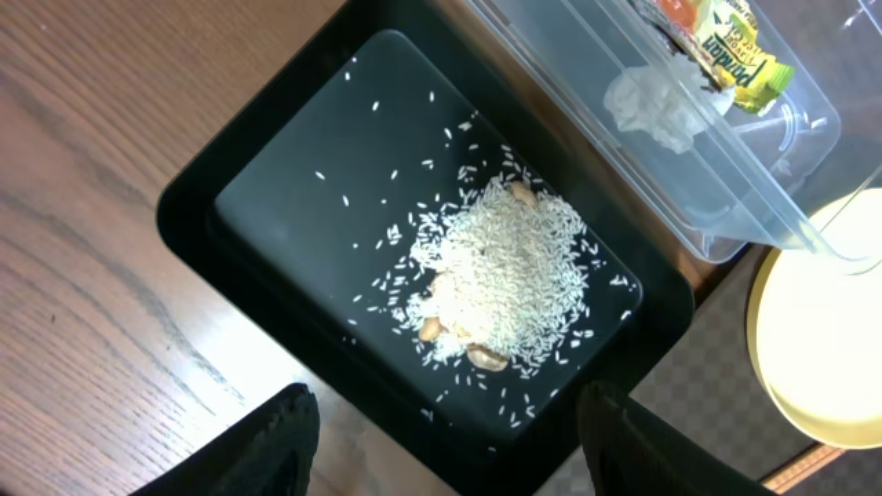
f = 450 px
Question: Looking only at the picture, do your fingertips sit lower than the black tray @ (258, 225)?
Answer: Yes.

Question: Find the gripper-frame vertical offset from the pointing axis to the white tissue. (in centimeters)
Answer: up by 3.4

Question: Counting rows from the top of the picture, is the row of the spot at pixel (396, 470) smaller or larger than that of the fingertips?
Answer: Larger.

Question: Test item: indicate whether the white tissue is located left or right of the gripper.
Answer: right

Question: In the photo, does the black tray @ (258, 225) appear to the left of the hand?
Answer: Yes.

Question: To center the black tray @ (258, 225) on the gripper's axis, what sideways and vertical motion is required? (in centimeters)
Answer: left by 11.3; down by 3.5

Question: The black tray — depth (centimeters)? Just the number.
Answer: 27.2

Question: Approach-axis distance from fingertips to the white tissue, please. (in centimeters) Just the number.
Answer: 17.7

